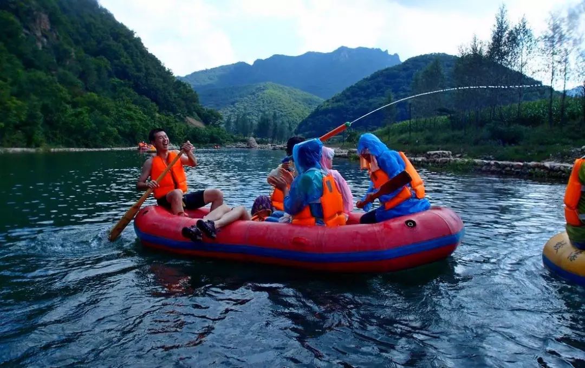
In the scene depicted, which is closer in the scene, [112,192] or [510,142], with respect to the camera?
[112,192]

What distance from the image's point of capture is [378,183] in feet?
17.6

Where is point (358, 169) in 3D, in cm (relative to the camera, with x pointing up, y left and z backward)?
(77, -350, -2206)

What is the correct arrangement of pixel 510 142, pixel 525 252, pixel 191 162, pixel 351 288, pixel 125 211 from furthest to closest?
1. pixel 510 142
2. pixel 125 211
3. pixel 191 162
4. pixel 525 252
5. pixel 351 288

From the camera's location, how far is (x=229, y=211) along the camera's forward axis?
20.1ft

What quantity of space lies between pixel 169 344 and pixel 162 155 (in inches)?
166

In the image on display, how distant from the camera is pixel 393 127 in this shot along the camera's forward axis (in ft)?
157

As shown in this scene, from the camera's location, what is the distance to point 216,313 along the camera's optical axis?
4188 mm

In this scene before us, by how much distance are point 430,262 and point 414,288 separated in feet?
2.31

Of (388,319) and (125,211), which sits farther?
(125,211)

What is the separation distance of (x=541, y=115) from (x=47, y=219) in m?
27.2

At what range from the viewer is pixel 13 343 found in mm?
3535

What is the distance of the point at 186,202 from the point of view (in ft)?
23.4

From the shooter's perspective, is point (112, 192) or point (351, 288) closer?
point (351, 288)

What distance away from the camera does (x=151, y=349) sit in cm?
349

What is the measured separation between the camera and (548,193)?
12.0 meters

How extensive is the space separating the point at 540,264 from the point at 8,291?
254 inches

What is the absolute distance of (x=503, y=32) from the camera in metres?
28.6

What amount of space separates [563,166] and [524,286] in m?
13.7

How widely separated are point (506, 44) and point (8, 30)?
213 feet

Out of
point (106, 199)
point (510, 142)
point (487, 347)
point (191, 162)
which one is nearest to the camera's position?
point (487, 347)

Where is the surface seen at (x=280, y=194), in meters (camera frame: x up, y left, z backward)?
(-0.16, 0.18, -6.50)

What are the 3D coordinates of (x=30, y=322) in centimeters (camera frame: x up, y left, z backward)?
(-130, 247, -393)
